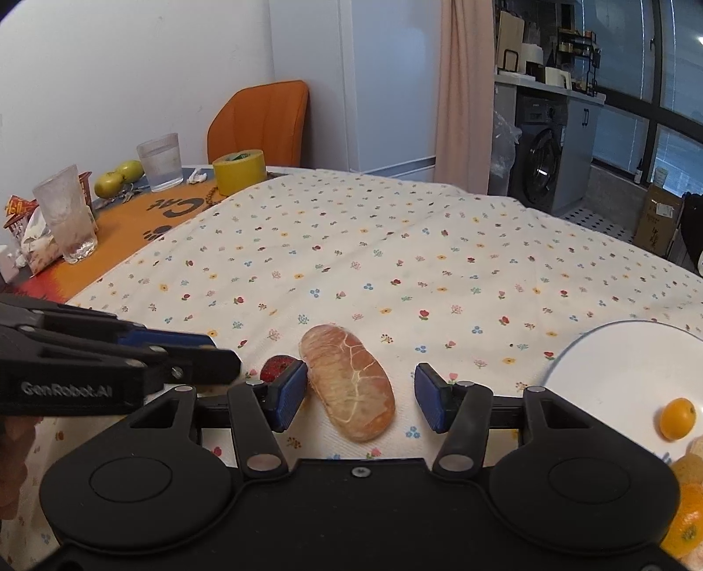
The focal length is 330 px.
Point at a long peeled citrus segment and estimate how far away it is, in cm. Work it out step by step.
Position in the image: (349, 382)
Endpoints: (317, 398), (379, 363)
Span in the image = √((379 - 317)² + (398 - 363)²) = 71 px
Real span ≈ 3.1 cm
Depth = focal length · real span / span in the image = 330 · 3.1 / 71 = 14.4 cm
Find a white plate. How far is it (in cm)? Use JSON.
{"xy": [615, 365], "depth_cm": 14.1}
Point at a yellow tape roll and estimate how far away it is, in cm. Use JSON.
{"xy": [240, 171], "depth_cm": 42.4}
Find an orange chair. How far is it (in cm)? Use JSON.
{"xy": [259, 119], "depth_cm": 98.4}
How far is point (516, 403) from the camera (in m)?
0.087
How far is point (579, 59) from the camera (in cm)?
157.3
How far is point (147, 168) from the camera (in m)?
0.492
